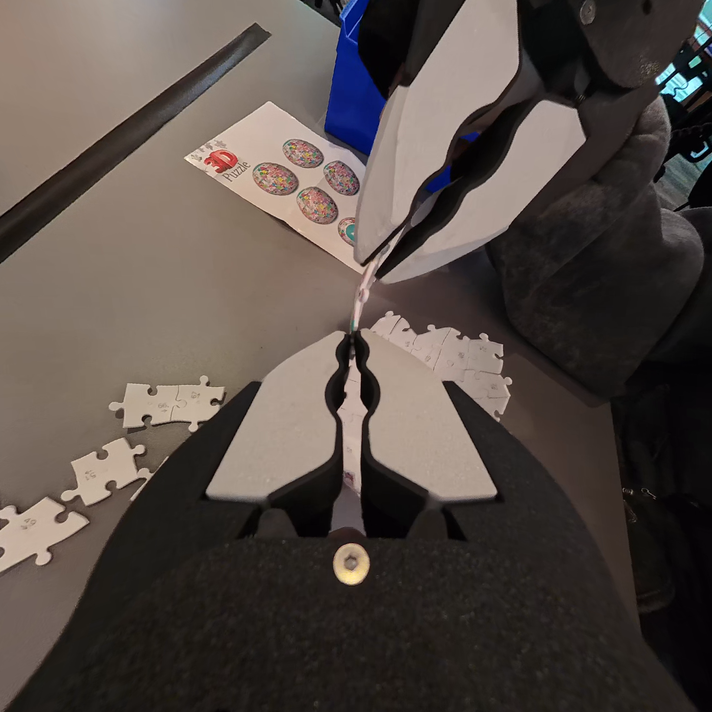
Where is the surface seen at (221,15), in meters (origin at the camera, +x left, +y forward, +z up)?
(0.169, 0.375, 0.428)

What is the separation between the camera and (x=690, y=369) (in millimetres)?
348

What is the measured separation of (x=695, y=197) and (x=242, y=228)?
2.598 meters

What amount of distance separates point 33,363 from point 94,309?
0.151 ft

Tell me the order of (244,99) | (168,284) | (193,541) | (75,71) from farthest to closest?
1. (244,99)
2. (75,71)
3. (168,284)
4. (193,541)

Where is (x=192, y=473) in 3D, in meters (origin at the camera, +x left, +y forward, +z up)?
(0.037, 0.067, -0.027)

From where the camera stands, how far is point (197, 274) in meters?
0.241

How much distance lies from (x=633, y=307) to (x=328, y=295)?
29.0 cm

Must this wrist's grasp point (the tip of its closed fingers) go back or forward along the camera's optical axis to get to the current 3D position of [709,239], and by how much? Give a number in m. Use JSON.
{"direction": "forward", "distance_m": 0.137}

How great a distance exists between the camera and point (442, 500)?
6.2cm

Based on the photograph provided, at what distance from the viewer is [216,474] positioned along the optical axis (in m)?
0.067

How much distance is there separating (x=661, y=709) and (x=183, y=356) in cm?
24.5

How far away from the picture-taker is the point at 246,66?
357mm

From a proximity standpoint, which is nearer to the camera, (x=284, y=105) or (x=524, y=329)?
(x=524, y=329)

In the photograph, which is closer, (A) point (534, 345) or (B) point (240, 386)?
(B) point (240, 386)

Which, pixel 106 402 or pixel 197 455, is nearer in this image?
pixel 197 455

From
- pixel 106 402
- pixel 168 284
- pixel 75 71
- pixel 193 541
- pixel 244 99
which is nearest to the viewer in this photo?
pixel 193 541

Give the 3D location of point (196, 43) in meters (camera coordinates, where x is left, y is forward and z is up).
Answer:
(0.181, 0.340, 0.356)

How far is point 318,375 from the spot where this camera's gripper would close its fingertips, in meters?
0.049

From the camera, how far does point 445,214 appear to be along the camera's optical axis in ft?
0.367

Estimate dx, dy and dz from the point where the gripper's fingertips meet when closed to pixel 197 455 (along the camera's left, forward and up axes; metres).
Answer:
(0.037, -0.072, -0.034)

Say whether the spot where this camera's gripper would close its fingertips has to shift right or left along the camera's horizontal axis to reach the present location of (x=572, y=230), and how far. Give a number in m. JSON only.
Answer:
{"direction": "right", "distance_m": 0.171}

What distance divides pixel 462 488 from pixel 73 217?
310mm

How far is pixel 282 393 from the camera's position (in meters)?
0.090

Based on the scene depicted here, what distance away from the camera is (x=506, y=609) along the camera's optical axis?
0.044m

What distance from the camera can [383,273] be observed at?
0.391 ft

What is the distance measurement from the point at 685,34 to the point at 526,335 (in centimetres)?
25.7
